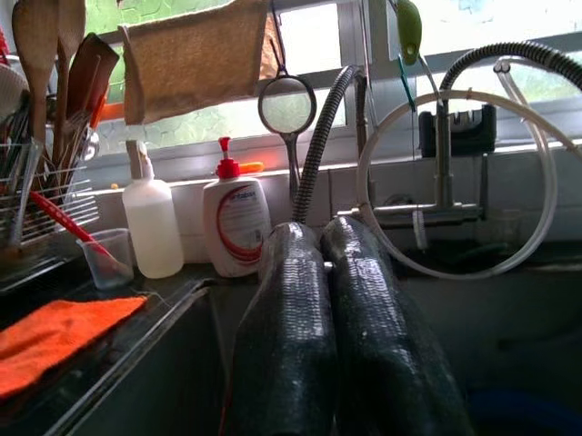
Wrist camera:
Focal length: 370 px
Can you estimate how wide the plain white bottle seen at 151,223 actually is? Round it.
0.07 meters
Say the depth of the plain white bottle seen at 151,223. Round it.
0.53 meters
